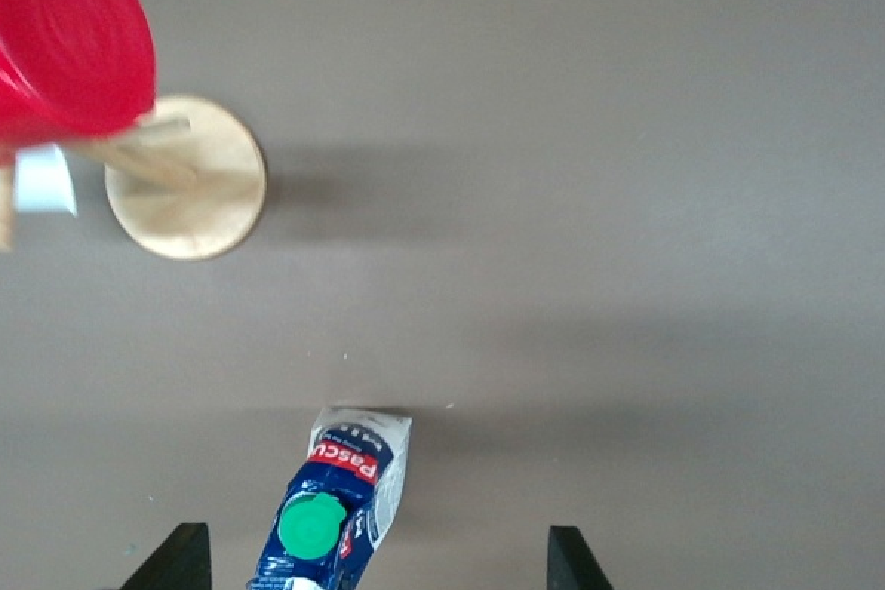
Reading the image from its right edge, does the green cap near (310, 522) come later than the bright red cup?
[a] no
[b] yes
[a] no
If someone denied that the green cap near (310, 522) is farther from the camera than the bright red cup, would they be wrong or right?
[a] wrong
[b] right
[a] wrong
Turning the camera which way, left or right, would fail to move the bright red cup toward the centre of the frame?
[a] left
[b] right
[b] right
Comparing closeness to the camera, which of these claims is a mistake: the green cap near (310, 522) is nearer or the bright red cup is nearer?
[a] the bright red cup is nearer
[b] the green cap is nearer
[b] the green cap is nearer
If you scatter-plot the objects' pixel coordinates on matplotlib's default y-up axes without inverting them, which of the green cap near (310, 522) or the bright red cup is plotted higher?
[a] the green cap
[b] the bright red cup
[a] the green cap
